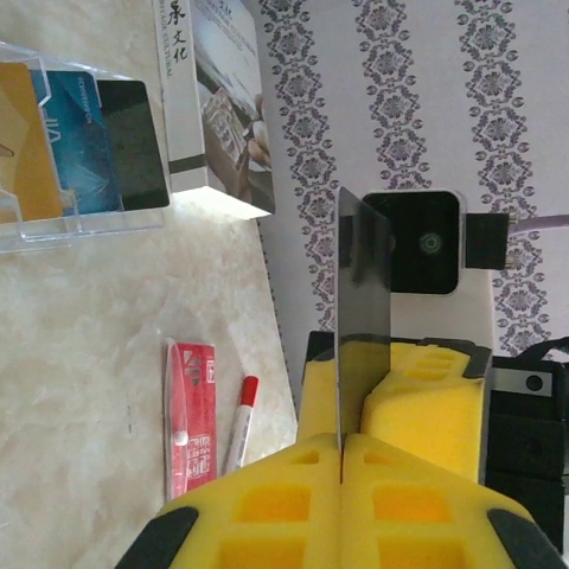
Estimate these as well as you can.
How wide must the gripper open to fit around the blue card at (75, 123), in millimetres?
About 33 mm.
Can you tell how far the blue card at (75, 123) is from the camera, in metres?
About 0.277 m.
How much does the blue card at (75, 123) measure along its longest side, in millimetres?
About 84 mm.
